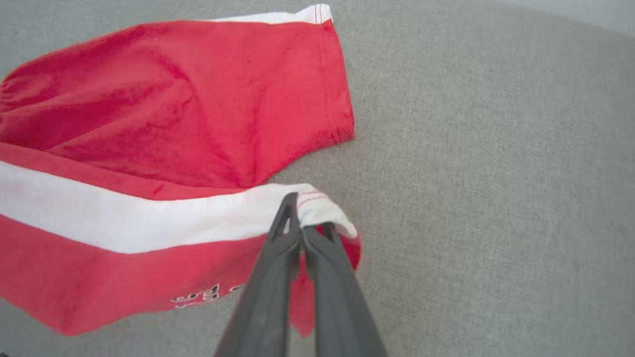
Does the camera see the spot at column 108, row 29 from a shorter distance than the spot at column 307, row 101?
No.

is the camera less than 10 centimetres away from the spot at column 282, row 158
No.

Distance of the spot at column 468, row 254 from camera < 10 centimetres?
No.

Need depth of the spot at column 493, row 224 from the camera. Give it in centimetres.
20.9 centimetres.

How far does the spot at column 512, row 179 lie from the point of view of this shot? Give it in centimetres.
22.1 centimetres.

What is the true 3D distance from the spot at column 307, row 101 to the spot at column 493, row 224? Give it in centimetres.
17.7 centimetres.

